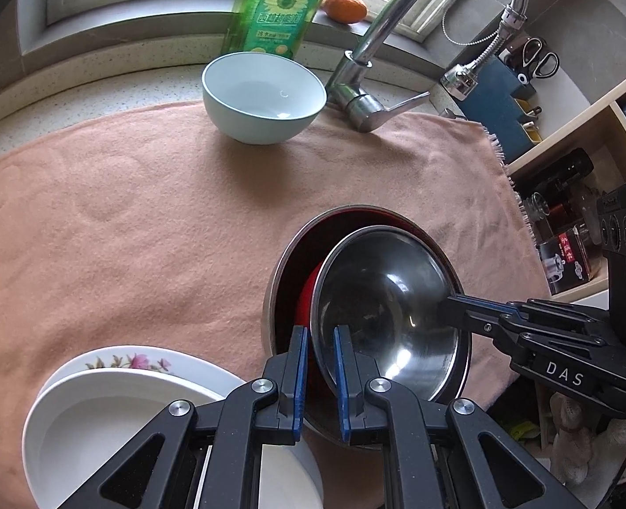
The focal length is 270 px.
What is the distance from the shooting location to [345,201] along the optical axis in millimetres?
241

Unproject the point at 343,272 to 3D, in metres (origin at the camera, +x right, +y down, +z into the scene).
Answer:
(0.018, 0.011, 0.156)

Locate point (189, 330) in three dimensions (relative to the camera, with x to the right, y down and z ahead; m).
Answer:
(-0.080, 0.048, 0.157)

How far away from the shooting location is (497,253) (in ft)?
1.073

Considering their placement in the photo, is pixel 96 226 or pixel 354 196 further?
pixel 354 196

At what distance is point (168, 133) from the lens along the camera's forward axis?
0.656 ft

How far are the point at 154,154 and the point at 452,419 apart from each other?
25.1cm

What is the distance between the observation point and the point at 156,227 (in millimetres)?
169

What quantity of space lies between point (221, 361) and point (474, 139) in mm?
525

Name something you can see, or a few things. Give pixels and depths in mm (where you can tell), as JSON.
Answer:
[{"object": "knife block", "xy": [514, 93], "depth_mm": 361}, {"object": "pale blue bowl", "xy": [264, 98], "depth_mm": 223}, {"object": "orange", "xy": [346, 7]}, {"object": "chrome tap", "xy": [349, 80], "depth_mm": 263}, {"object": "larger steel bowl", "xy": [284, 270]}, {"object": "pink towel", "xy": [149, 216], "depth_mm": 170}]

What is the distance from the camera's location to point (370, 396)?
72 millimetres

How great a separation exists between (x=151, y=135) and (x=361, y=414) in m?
0.253

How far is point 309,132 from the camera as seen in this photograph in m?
0.259

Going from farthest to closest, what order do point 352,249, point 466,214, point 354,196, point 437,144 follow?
point 437,144 → point 466,214 → point 354,196 → point 352,249

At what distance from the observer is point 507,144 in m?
0.402

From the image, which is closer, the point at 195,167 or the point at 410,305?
the point at 410,305

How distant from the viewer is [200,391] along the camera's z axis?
0.102m

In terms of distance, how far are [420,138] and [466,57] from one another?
330 millimetres
